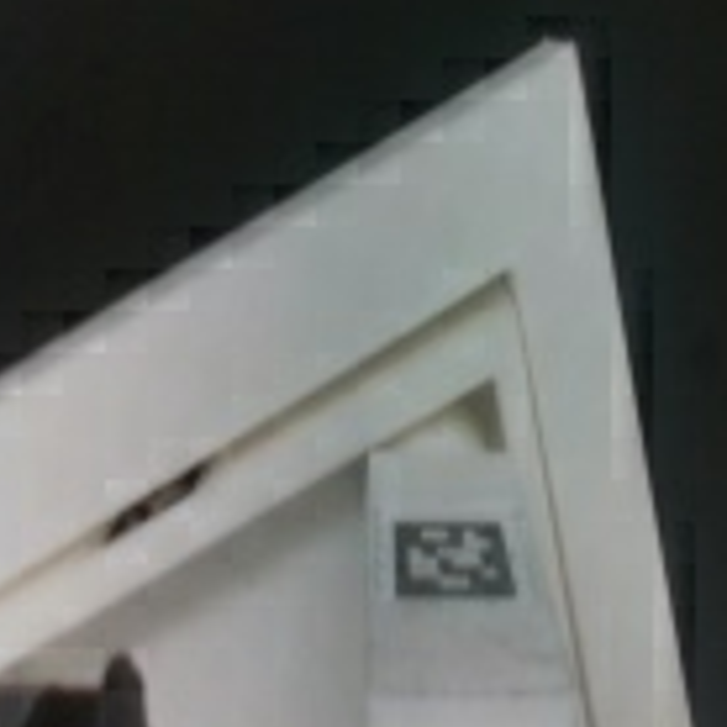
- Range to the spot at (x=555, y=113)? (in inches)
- around 6 in
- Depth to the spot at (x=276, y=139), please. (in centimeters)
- around 19 cm
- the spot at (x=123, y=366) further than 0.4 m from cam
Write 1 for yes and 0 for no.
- 0
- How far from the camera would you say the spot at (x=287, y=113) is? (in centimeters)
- around 19 cm
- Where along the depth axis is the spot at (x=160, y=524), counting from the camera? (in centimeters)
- around 17 cm
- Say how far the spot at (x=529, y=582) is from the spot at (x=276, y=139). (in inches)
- around 3 in
